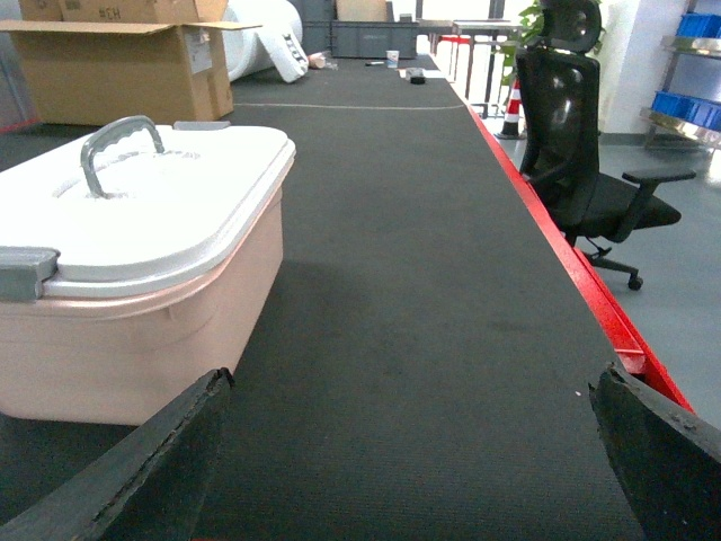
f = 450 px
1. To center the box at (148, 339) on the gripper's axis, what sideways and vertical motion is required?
0.148 m left, 0.102 m down
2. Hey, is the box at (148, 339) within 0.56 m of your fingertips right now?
Yes
